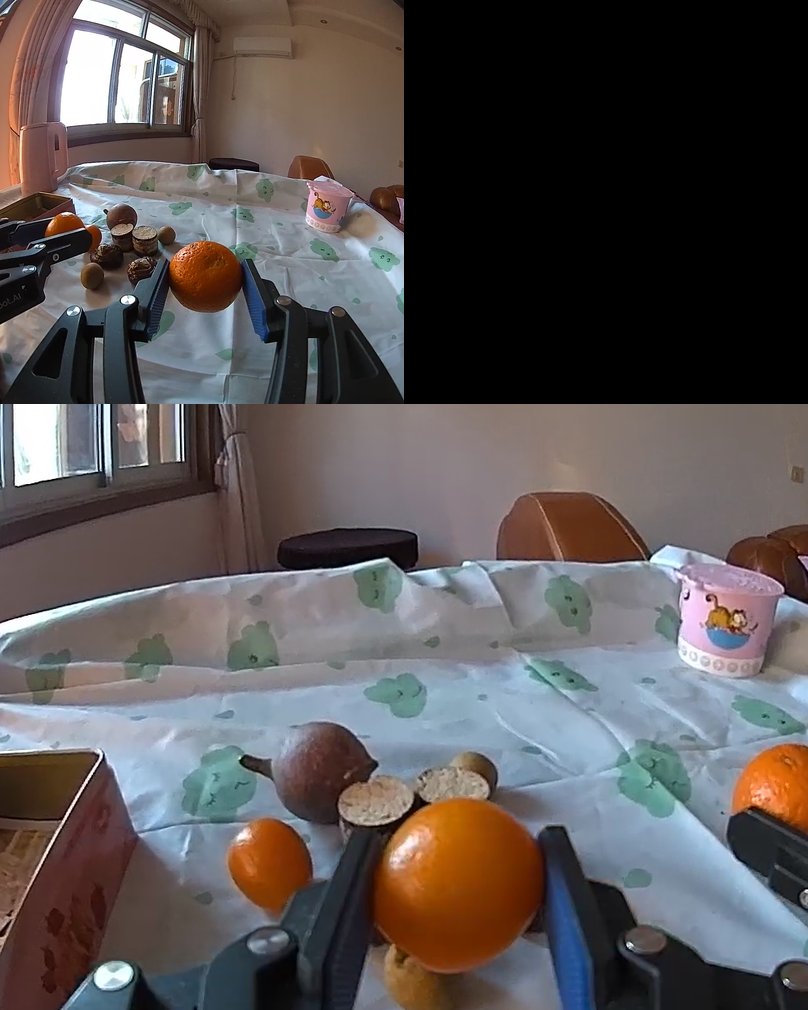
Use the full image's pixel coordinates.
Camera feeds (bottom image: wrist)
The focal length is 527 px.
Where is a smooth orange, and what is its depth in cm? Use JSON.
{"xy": [457, 882], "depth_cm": 9.7}
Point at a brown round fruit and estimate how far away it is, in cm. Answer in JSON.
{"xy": [323, 770], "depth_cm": 22.1}
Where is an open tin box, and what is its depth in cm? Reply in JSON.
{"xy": [43, 861], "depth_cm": 13.5}
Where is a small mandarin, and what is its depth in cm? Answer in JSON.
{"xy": [268, 861], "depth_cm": 18.3}
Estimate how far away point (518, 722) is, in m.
0.335
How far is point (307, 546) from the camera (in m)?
2.004
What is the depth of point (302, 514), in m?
2.378
